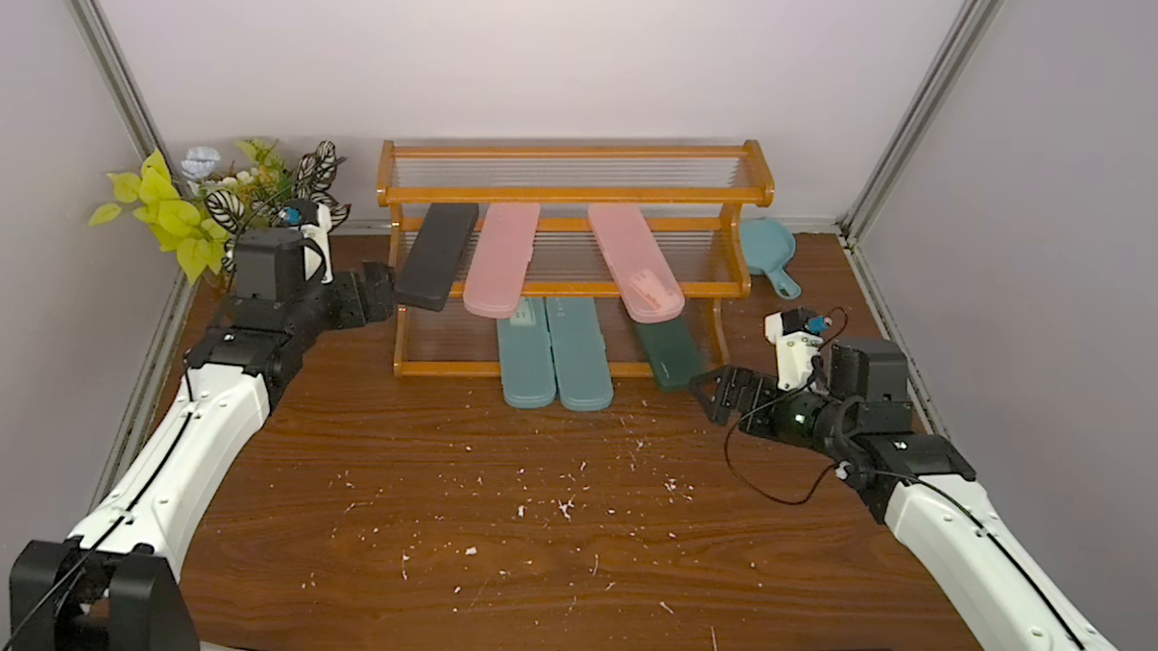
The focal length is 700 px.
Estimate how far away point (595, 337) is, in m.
1.046
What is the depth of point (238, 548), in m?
0.883
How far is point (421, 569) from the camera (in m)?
0.859
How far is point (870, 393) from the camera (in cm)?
62.2
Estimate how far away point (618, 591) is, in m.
0.846
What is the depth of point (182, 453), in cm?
50.1
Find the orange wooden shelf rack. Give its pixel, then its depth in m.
(630, 256), 0.960 m
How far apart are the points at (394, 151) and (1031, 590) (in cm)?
77.2
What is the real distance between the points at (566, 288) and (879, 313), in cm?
60.0
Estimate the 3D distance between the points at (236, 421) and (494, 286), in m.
0.450
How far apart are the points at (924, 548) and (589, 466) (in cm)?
45.9
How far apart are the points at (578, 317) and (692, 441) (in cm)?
24.3
